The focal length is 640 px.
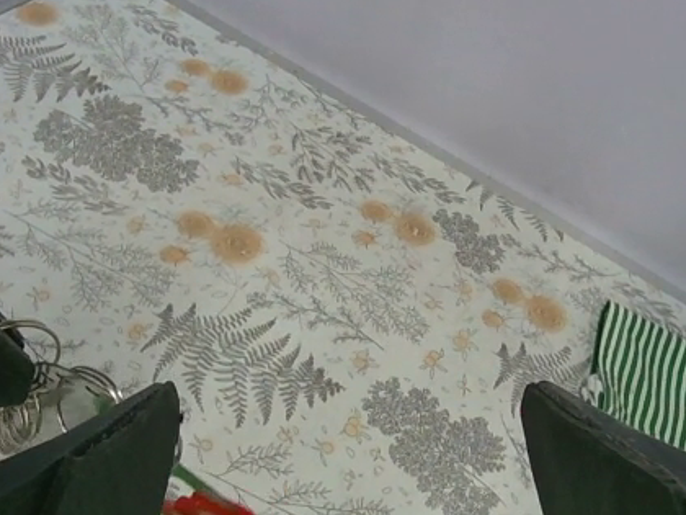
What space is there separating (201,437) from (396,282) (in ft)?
0.729

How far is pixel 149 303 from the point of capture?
51.1cm

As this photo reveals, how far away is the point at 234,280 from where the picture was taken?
54.1cm

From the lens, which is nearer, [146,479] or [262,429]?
[146,479]

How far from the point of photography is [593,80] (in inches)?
23.27

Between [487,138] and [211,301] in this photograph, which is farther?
[487,138]

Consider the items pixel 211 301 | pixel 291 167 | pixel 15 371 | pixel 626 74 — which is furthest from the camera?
pixel 291 167

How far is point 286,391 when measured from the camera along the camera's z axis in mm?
487

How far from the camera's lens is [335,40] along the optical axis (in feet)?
2.355

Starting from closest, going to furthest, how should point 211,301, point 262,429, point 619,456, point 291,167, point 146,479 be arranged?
point 619,456
point 146,479
point 262,429
point 211,301
point 291,167

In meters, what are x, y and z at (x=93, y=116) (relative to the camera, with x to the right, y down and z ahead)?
(-0.238, -0.133, 0.629)

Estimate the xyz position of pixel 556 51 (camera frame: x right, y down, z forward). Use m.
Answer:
(0.194, -0.186, 0.595)

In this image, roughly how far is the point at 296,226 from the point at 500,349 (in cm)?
21.4

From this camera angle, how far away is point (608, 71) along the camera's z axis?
0.579m

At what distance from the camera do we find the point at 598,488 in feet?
0.335

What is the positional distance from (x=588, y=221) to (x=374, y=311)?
0.908 feet

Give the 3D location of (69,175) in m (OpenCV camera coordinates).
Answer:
(-0.242, -0.071, 0.577)

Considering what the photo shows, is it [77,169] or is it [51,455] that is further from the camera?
[77,169]

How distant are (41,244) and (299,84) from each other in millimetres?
333

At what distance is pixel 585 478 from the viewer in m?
0.108

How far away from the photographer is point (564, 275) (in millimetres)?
626

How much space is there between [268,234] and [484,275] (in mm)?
205

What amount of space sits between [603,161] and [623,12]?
142 mm
